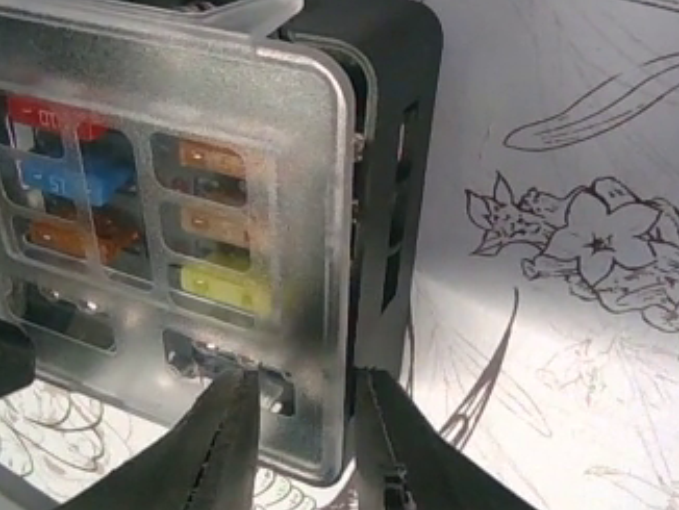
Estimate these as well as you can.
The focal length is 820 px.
Q: how about the spot at 465,423, is it farther than 10 centimeters from the camera
(Y/N)
A: Y
Q: Is the spot at 490,425 farther from the camera than the spot at 111,180, or is it the other way around? Tell me briefly.
A: Looks like the spot at 490,425.
Q: If you stretched a string from the spot at 630,169 straight to the spot at 23,3, how long would it be? Tell me briefly.
A: Best guess: 10.3 centimeters.
